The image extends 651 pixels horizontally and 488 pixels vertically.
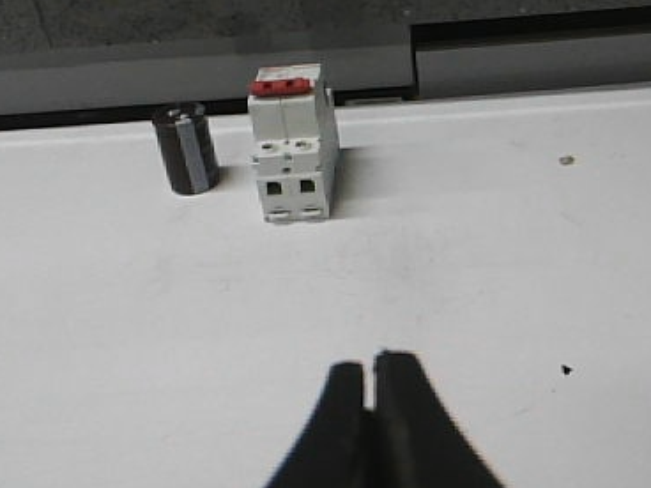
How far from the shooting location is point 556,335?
36.6cm

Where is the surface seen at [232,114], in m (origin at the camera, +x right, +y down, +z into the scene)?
(-0.063, -0.088, 0.587)

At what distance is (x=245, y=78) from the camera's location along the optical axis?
0.566 metres

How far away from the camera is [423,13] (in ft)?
1.679

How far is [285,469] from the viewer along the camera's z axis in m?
0.087

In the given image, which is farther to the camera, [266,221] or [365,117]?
[365,117]

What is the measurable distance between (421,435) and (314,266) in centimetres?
34.0

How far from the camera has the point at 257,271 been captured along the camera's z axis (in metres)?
0.433

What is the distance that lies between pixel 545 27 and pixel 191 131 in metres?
0.235

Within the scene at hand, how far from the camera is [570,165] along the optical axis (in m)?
0.473

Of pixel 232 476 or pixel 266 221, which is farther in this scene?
pixel 266 221

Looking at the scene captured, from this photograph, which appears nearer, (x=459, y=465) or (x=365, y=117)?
(x=459, y=465)

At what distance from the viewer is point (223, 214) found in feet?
1.575

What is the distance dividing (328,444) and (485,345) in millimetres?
285

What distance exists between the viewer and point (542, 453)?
31.7cm

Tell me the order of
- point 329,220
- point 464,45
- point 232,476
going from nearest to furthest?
point 232,476
point 329,220
point 464,45

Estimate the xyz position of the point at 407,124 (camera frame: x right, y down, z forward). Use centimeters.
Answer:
(5.1, -7.4, 53.6)

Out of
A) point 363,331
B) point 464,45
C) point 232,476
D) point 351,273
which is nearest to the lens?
point 232,476

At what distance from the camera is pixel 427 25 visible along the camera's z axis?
1.858 feet

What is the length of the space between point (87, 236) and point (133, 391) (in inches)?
5.30

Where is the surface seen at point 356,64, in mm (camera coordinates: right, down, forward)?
(20, -116, 555)

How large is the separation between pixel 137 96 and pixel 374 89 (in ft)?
0.523

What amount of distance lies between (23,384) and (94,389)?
3.4 cm
